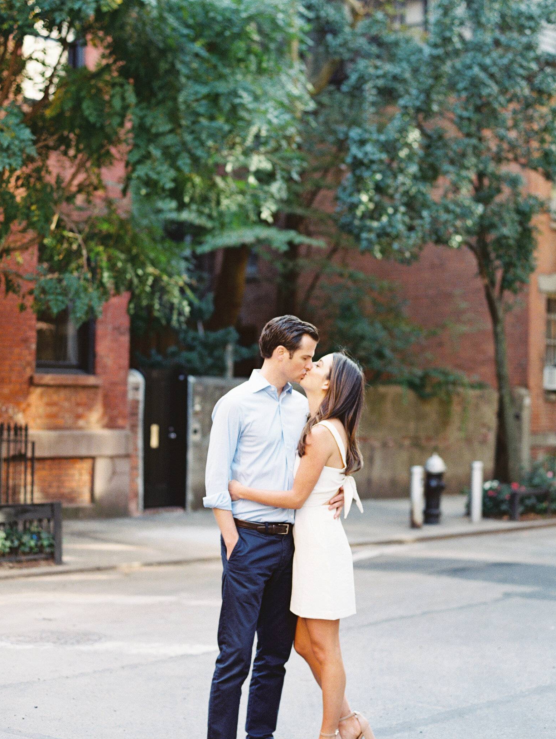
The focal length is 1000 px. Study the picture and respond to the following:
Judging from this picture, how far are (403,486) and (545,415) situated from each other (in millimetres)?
4238

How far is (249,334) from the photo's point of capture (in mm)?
25347

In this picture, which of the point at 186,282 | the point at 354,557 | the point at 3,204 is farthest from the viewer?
the point at 186,282

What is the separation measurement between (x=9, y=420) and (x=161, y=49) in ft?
19.6

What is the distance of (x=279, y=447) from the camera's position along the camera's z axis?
4.55 meters

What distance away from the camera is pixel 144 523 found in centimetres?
1475

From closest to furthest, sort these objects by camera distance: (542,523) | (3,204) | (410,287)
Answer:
(3,204)
(542,523)
(410,287)

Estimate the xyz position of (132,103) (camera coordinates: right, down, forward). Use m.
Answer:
(-1.47, -2.69, 10.10)

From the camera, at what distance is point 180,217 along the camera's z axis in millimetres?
13797

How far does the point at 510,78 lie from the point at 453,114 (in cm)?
360

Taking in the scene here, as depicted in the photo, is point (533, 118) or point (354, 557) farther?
point (533, 118)

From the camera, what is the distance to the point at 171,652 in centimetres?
697

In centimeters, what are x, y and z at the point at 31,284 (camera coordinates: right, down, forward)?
(-350, -120, 1420)

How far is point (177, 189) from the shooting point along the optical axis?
11162 millimetres

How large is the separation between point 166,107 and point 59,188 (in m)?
1.60

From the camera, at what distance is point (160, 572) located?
35.7 feet

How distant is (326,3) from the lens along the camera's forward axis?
1978cm

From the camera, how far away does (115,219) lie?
38.3ft

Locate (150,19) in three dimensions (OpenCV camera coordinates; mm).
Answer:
(-1301, -3568, 10182)

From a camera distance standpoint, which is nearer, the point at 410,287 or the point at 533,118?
the point at 533,118

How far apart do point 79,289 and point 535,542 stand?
765 centimetres

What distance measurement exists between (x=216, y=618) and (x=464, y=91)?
10679 millimetres

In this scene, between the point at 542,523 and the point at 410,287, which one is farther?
the point at 410,287
